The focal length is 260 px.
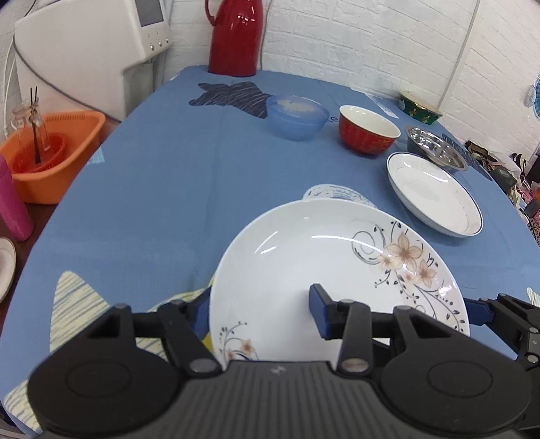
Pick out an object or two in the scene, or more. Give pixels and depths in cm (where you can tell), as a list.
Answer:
- white floral plate (307,260): 17.9 cm
- pink bottle (9,201)
- red thermos (234,34): 54.9 cm
- red bowl (368,133): 35.4 cm
- orange basin (81,143)
- steel bowl (436,147): 44.3 cm

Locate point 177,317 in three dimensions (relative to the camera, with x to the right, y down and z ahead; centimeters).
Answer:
(-3.4, 3.6, 8.7)

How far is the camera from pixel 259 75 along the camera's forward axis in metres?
0.668

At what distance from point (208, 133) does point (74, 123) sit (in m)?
0.495

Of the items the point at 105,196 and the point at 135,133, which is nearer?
the point at 105,196

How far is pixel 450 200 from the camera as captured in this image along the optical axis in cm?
35.3

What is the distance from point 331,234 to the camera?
0.629ft

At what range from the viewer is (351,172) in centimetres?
35.9

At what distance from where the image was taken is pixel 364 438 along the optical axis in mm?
34

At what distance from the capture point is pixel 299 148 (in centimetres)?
38.0

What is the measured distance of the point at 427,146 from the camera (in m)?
0.449

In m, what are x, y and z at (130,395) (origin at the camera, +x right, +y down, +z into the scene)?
(-0.033, 0.040, 0.043)

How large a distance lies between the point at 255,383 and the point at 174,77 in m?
0.700

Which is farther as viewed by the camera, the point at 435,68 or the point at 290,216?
the point at 435,68

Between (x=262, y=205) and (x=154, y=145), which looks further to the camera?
(x=154, y=145)

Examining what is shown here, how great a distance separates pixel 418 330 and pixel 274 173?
0.883 feet

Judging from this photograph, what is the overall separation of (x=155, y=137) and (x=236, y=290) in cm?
30.2

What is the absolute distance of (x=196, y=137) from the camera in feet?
1.179
